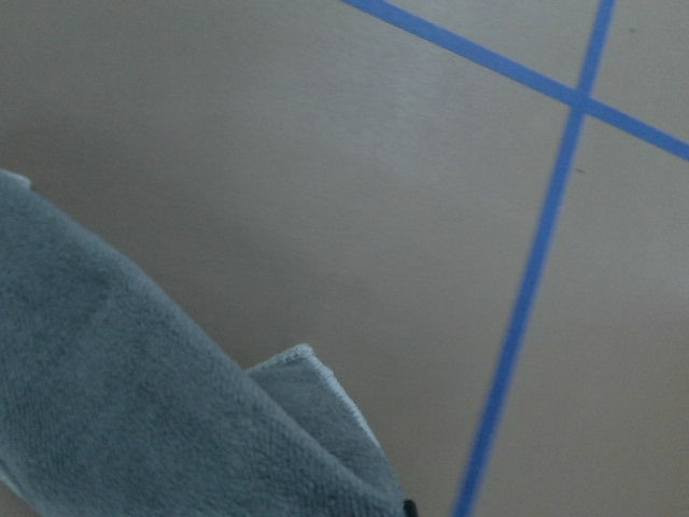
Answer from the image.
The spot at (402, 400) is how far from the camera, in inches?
Its depth is about 9.5 inches.
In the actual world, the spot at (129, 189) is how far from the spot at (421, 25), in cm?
That's roughly 16.9 centimetres.
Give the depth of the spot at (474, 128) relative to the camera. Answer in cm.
That's 26.4 centimetres.
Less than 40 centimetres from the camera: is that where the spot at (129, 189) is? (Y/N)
Y
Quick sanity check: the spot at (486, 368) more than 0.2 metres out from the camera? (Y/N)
Y
